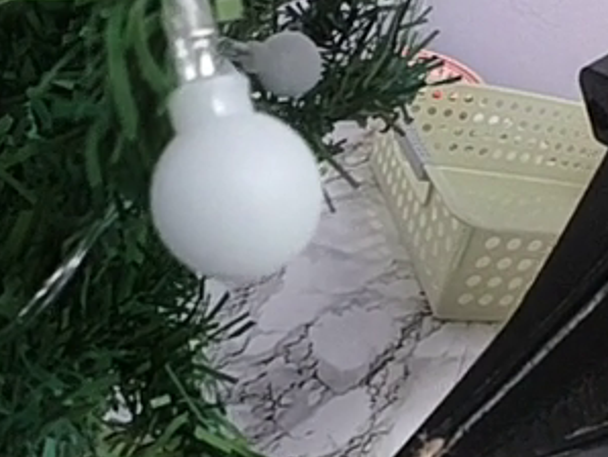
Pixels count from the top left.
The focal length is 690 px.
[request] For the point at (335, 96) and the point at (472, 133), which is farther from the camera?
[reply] The point at (472, 133) is the more distant one.
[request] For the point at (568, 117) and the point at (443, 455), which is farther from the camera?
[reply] The point at (568, 117) is the more distant one.
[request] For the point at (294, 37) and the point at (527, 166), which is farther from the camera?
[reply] The point at (527, 166) is the more distant one.
